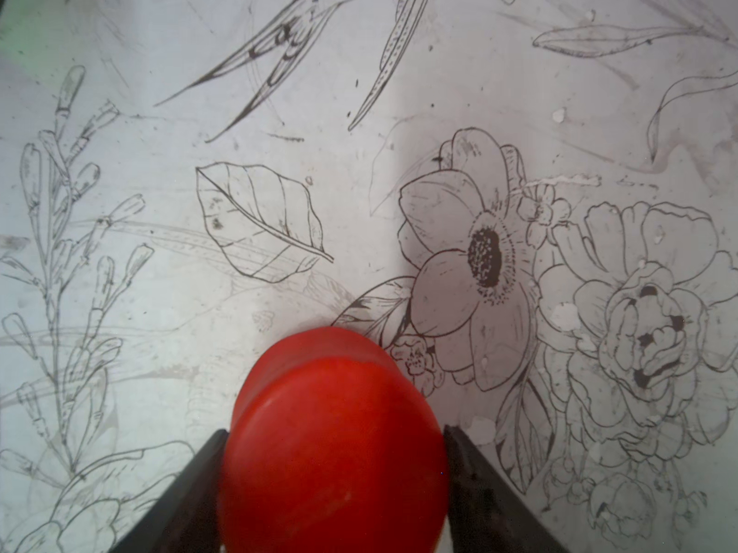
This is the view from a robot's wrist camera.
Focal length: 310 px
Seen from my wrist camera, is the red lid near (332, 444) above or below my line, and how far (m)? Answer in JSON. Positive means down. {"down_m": -0.014}
